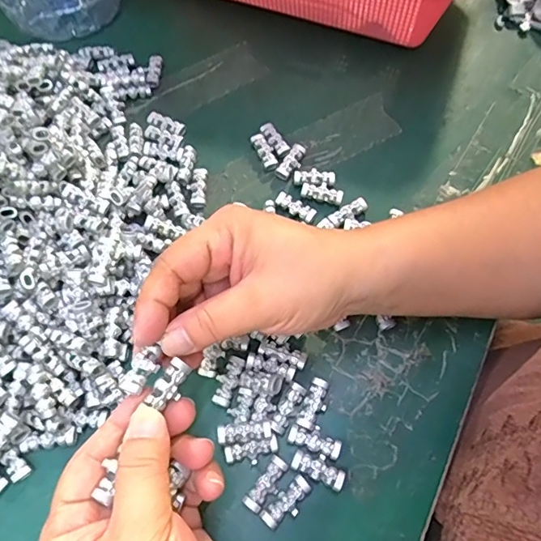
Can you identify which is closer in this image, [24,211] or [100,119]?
[24,211]

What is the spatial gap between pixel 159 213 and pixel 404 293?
0.175 metres

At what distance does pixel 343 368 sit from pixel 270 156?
0.540 feet

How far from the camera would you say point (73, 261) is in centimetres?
29.7

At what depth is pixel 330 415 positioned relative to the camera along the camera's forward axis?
0.285 meters

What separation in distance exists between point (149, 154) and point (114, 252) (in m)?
0.097

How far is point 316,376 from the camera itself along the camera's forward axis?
28.9 cm

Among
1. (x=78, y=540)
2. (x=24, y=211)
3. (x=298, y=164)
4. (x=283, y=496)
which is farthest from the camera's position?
(x=298, y=164)

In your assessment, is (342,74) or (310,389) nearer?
(310,389)

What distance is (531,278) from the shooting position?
26.9 cm

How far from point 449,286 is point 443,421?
8.3 centimetres

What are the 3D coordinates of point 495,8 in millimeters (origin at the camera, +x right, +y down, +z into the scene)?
(203, -237, 437)

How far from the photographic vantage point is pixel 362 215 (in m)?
0.342

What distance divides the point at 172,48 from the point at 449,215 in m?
0.282

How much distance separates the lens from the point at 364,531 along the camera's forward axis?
26.0 centimetres

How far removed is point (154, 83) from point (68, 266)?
0.593ft

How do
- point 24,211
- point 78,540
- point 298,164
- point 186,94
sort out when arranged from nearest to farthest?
1. point 78,540
2. point 24,211
3. point 298,164
4. point 186,94

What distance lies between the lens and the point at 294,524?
0.260 m

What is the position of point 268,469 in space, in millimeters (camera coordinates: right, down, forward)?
(-1, 110, 266)

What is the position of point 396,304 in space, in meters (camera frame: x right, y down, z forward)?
(0.069, 0.018, 0.264)

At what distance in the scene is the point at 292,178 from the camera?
1.162 ft

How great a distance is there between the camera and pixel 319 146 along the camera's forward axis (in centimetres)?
37.3

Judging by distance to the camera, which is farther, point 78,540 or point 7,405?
point 7,405
